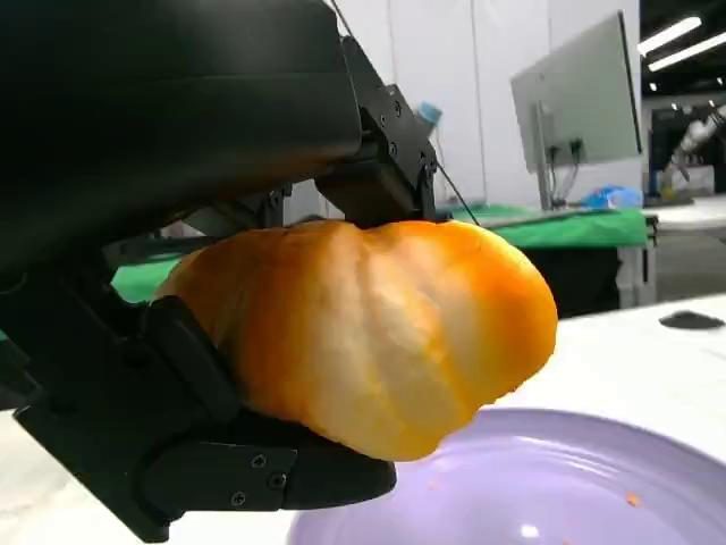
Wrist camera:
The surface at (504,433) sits 10.7 in from the camera.
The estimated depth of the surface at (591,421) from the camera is 10.2 in.
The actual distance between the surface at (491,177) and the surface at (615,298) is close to 51.2 in.
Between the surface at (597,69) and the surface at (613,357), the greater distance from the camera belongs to the surface at (597,69).
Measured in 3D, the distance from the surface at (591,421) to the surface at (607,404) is 3.8 in.
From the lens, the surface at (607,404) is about 13.3 in away.
